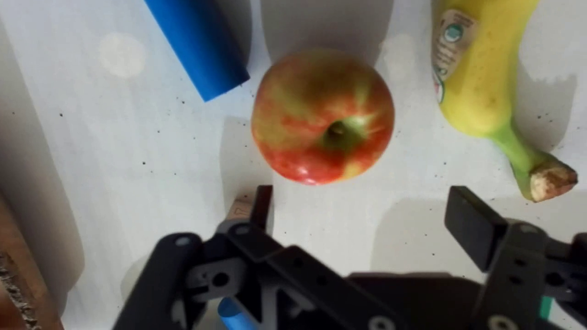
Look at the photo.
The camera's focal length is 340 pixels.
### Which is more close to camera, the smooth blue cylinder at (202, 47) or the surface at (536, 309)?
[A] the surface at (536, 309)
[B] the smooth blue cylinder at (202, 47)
[A] the surface at (536, 309)

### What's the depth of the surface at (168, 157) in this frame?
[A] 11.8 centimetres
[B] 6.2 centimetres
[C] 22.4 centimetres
[C] 22.4 centimetres

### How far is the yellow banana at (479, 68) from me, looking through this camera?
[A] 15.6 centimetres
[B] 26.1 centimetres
[A] 15.6 centimetres

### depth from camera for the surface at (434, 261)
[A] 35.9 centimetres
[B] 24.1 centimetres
[B] 24.1 centimetres

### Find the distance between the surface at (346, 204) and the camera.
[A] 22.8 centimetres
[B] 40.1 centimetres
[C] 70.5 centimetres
[A] 22.8 centimetres

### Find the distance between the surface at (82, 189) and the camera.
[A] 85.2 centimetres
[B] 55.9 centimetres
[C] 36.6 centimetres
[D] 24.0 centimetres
[D] 24.0 centimetres

